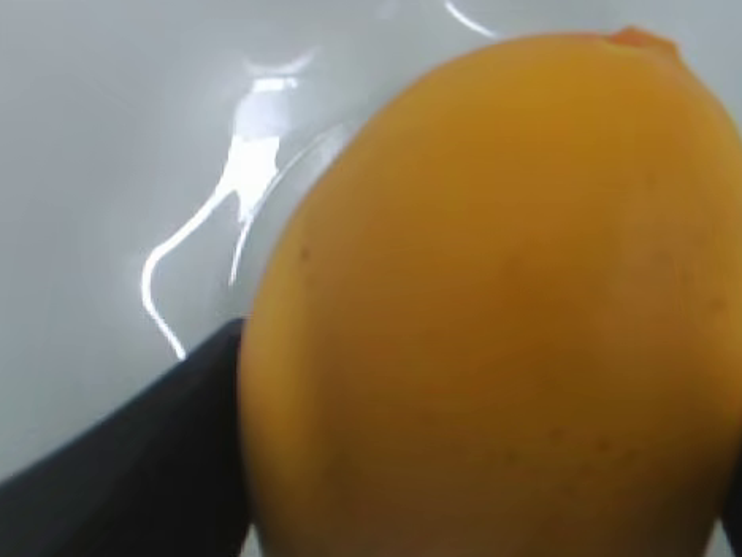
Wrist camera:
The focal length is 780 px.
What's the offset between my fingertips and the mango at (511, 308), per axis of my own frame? right: 2 mm / up: 34 mm / back: 31 mm
